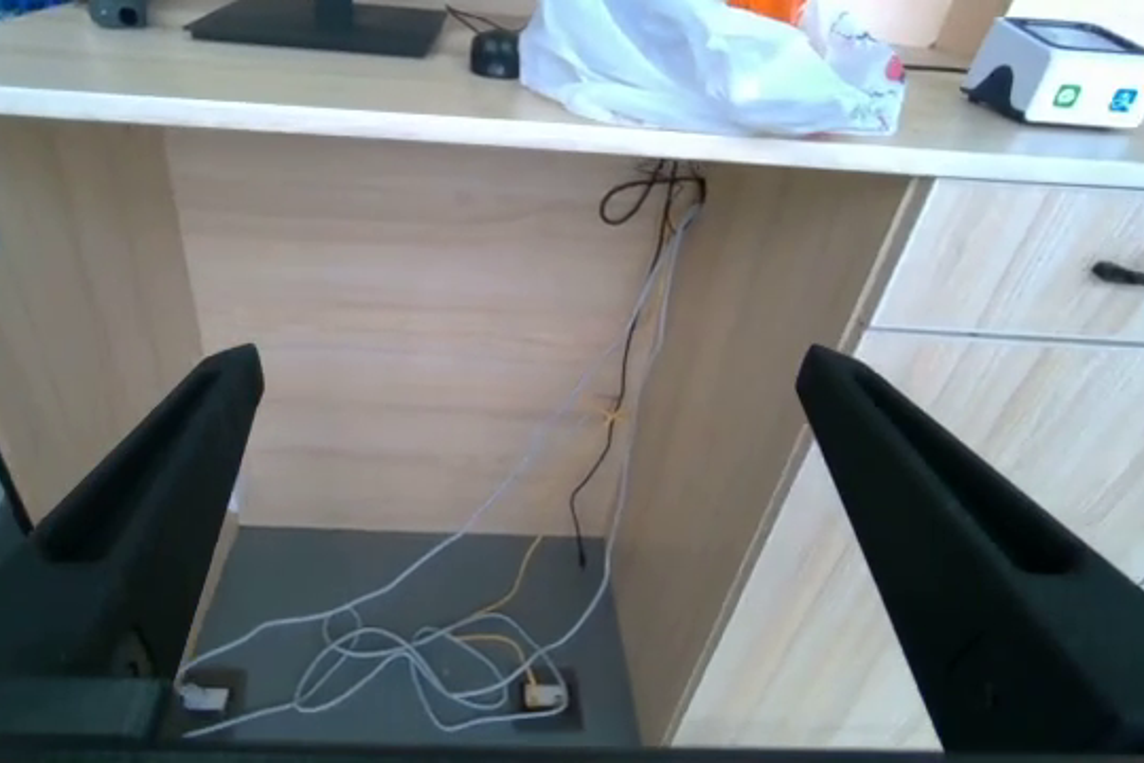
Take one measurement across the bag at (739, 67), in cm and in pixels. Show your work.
True size ~ 28.9 cm
Endpoints: (519, 61), (900, 73)
Apparent size = sqrt((900 - 519)**2 + (73 - 61)**2) = 381 px
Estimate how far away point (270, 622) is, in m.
1.164
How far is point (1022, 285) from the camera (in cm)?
53.9
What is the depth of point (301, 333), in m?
1.065
